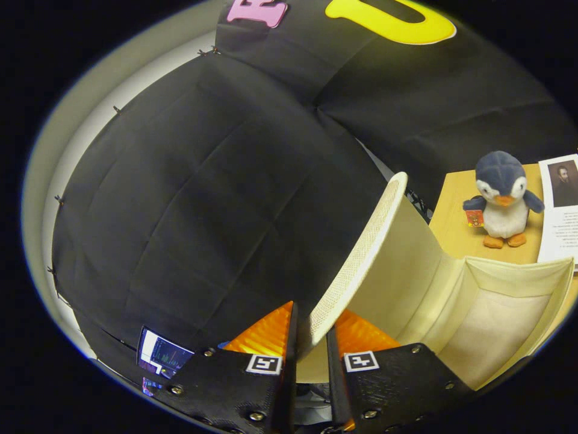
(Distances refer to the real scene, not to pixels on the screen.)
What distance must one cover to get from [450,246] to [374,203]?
1.622 feet

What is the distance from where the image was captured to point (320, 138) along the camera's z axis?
798 millimetres

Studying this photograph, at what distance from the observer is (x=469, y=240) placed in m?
0.337

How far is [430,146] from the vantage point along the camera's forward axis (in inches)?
22.26

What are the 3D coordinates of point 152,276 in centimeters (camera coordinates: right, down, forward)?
(-59.4, 27.7, 66.3)

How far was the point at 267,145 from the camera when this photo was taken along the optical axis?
2.493 ft

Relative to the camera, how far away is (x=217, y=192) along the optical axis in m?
0.726

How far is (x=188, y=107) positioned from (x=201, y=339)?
1216 millimetres

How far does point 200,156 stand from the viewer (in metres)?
0.704

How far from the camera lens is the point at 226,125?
0.717 metres

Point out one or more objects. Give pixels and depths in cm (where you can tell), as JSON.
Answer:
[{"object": "plush penguin", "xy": [501, 202]}, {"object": "small lit screen", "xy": [162, 355]}, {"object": "portrait", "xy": [569, 211]}, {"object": "storage box", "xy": [521, 273]}, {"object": "wooden table", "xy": [452, 223], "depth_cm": 42.5}]

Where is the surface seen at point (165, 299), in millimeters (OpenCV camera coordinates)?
(-555, 398, 673)

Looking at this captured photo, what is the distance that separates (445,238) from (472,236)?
0.090 m

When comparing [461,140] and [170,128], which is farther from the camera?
[170,128]

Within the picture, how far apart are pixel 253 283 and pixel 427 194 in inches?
37.71

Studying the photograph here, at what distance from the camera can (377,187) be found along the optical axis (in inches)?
33.62

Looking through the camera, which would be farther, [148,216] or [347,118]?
[347,118]

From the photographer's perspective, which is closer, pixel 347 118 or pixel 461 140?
pixel 461 140
